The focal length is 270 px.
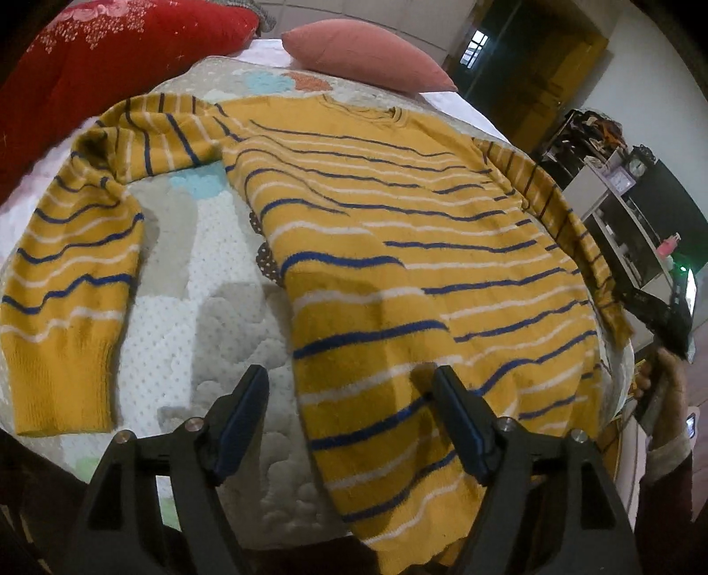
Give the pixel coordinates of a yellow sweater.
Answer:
(398, 248)

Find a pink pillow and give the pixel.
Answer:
(363,57)

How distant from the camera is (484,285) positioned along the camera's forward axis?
188 millimetres

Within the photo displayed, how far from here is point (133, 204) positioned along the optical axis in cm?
12.2

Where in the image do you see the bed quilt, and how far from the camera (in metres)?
[212, 274], 0.138 metres

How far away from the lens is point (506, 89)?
208.6 cm

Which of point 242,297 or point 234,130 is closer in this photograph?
point 242,297

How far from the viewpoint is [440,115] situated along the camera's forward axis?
0.51 metres

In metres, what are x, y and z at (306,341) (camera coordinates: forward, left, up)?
(0.113, 0.019, -0.020)

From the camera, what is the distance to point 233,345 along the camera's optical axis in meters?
0.12

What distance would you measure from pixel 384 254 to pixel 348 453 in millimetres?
96

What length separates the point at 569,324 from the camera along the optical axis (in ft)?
0.62

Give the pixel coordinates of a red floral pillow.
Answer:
[88, 57]

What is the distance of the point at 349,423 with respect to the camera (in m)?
0.10

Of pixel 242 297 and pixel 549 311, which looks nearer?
pixel 242 297

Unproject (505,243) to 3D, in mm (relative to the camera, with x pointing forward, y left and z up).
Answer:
(236, -153, 51)

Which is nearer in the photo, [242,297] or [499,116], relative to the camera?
[242,297]

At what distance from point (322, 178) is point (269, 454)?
19.4 centimetres

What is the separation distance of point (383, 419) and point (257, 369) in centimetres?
5.4

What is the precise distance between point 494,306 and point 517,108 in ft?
10.59

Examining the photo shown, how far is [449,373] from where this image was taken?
0.10 meters
